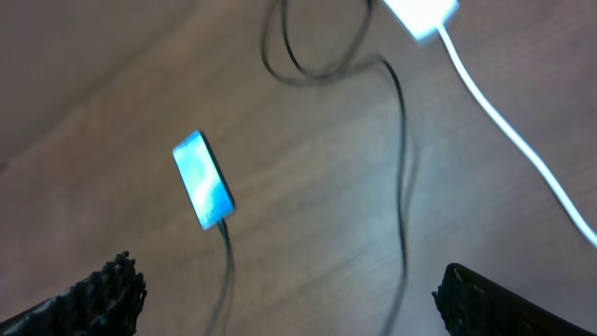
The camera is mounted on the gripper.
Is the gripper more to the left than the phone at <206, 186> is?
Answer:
no
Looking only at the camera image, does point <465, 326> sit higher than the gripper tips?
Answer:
no
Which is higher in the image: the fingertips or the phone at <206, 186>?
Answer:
the phone at <206, 186>
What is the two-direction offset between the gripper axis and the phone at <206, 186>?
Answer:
6.1 inches to the left, 6.7 inches down
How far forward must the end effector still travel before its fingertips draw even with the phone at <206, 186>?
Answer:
around 14.9 inches
